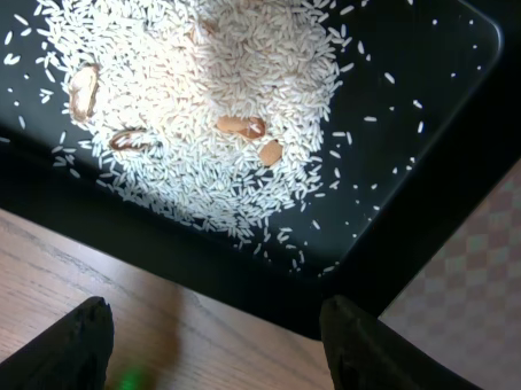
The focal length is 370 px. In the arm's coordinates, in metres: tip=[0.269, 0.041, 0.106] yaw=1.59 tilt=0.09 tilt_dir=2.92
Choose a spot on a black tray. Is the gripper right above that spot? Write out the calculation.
Black tray: pixel (492, 107)
Going straight down, the gripper lands at: (208, 169)
Offset right in the image ≈ 0.138 m
Offset up in the image ≈ 0.036 m
Image right, in the arm's axes = (cos(yaw), sin(yaw)) = (cos(1.59), sin(1.59)) = (-0.019, 1.000)
Image up, in the arm's axes = (-sin(yaw), cos(yaw)) = (-1.000, -0.019)
Move = offset right × image right + offset up × image up = 0.138 × (-0.019, 1.000) + 0.036 × (-1.000, -0.019) = (-0.039, 0.137) m
Goal = tip + move = (0.269, 0.041) + (-0.039, 0.137) = (0.230, 0.178) m
Length of the move = √((-0.039)² + 0.137²) = 0.142 m
Lined up (within 0.02 m)? 0.142 ≥ 0.02, so no
